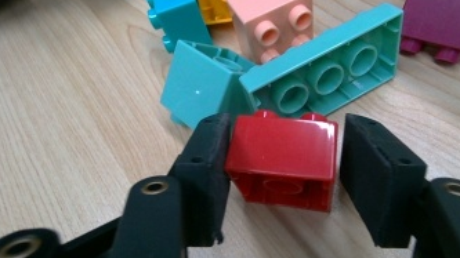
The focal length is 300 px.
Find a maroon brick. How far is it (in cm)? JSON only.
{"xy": [457, 4], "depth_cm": 11.6}
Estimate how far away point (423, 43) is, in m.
0.131
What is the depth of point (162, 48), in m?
0.166
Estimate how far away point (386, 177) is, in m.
0.072
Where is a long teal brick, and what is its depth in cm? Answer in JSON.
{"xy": [329, 66], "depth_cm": 11.0}
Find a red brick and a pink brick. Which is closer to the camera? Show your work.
Red brick: at (283, 160), depth ≈ 8.0 cm
Pink brick: at (274, 14), depth ≈ 12.2 cm
Comparison: 8.0 < 12.2
Answer: red brick
